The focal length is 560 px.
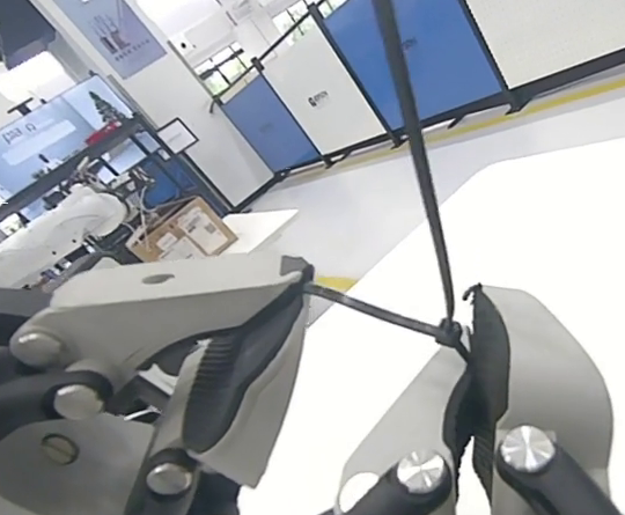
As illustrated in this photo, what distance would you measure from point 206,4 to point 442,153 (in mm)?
3508

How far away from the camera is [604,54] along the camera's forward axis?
7.652 ft

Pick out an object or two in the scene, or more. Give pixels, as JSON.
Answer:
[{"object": "zip tie", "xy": [428, 192]}]

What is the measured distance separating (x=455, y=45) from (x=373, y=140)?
1.29 meters

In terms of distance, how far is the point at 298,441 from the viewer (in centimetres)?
41.1

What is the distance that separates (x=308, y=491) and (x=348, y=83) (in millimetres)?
3952

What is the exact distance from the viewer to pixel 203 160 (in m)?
5.31

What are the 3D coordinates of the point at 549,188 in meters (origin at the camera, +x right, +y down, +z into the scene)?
(0.230, -0.070, 0.477)

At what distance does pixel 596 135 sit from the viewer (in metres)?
1.95

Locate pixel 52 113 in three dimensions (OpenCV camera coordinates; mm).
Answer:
(-1788, -1012, 4896)

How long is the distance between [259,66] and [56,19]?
1471mm

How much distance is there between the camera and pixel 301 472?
0.38 meters

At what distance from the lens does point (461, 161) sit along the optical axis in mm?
2731

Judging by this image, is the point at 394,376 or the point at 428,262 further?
the point at 428,262

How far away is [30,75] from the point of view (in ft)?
17.53

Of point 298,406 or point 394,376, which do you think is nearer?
point 394,376

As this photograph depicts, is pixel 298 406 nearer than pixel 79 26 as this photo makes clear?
Yes

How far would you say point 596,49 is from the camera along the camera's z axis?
7.711ft
